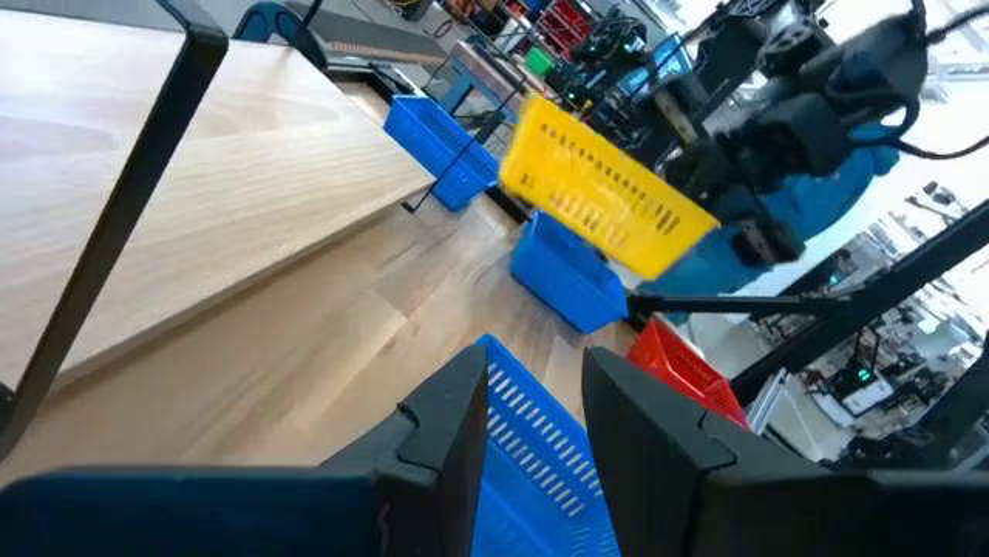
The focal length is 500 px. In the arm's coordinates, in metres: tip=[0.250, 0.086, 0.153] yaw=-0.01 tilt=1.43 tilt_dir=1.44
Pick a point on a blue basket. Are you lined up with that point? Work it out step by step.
Blue basket: at (533, 447)
Where the gripper would land if lowered straight down: below the picture
Error right in the picture ≈ 0.142 m
Error up in the picture ≈ 0.162 m
Picture right, in the arm's axes = (cos(yaw), sin(yaw)) = (cos(-0.01), sin(-0.01)) = (1.000, -0.010)
Picture up, in the arm's axes = (-sin(yaw), cos(yaw)) = (0.010, 1.000)
Move = error right × picture right + error up × picture up = 0.142 × (1.000, -0.010) + 0.162 × (0.010, 1.000) = (0.144, 0.161) m
New position = tip + move = (0.250, 0.086) + (0.144, 0.161) = (0.394, 0.247) m
Distance to move = √(0.144² + 0.161²) = 0.216 m
Lined up (within 0.02 m)? 0.216 ≥ 0.02, so no
